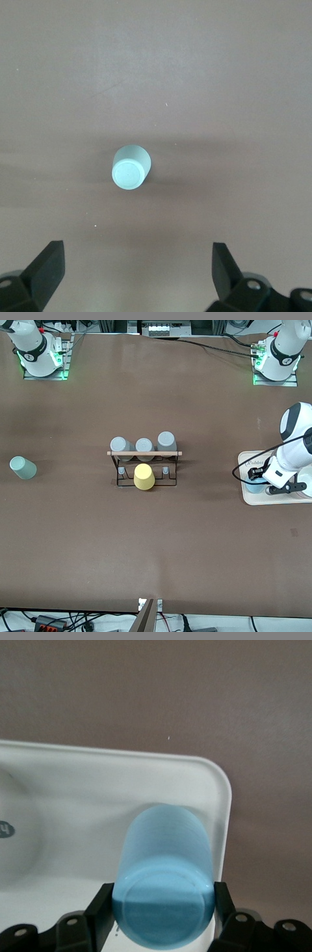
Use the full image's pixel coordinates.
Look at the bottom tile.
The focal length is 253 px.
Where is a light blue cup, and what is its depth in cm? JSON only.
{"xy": [163, 884], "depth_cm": 12.5}
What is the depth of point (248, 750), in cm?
21.8
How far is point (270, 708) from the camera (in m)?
0.212
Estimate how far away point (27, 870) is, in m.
0.227
